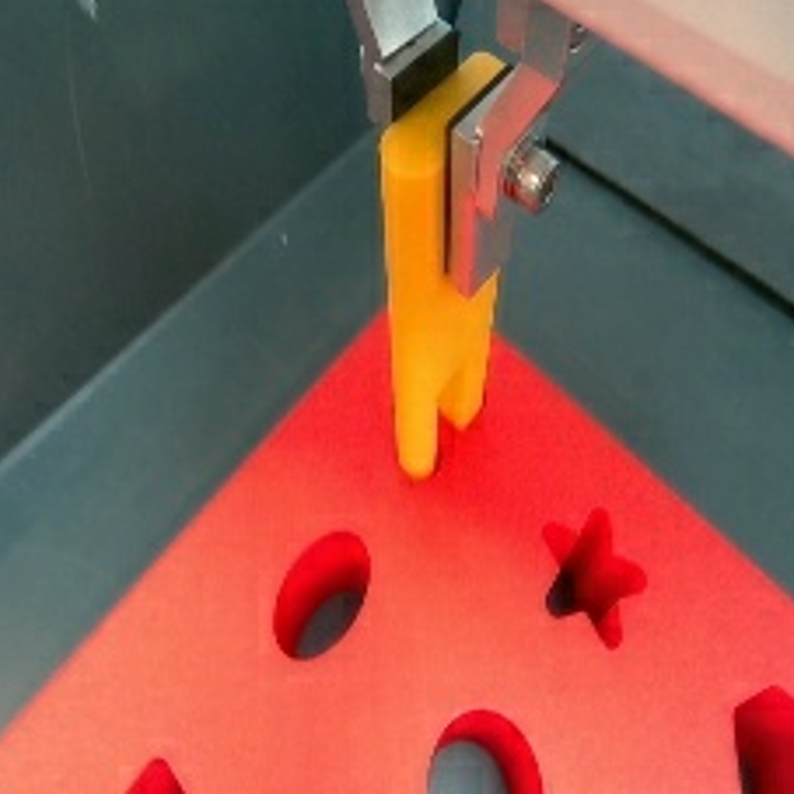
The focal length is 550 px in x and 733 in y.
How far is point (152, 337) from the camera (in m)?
0.285
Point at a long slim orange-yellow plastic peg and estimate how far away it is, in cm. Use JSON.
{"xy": [442, 337], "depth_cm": 16.1}
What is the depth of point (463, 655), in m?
0.177
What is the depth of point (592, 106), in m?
0.355
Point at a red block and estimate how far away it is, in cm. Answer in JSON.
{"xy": [456, 634], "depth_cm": 18.0}
